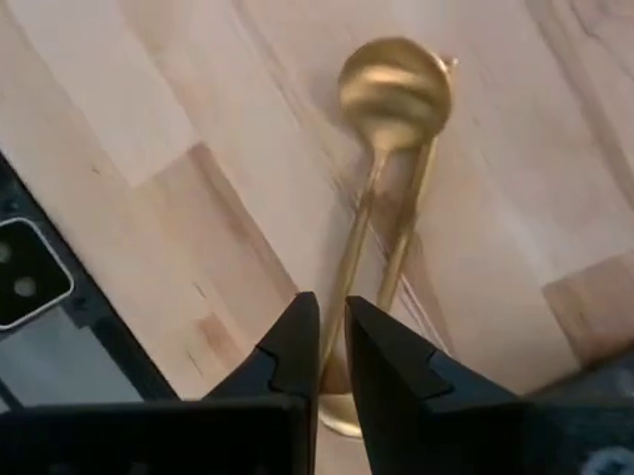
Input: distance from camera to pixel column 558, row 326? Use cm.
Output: It's 17.3 centimeters away.
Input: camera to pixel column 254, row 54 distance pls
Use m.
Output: Pixel column 254, row 54 sits about 0.163 meters away.
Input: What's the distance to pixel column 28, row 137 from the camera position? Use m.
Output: Somewhere near 0.195 meters.
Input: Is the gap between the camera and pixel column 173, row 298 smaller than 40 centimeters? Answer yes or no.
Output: Yes.
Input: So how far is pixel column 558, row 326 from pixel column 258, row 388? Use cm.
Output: ~15.4 centimeters
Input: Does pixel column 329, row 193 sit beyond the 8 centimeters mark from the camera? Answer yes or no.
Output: Yes.
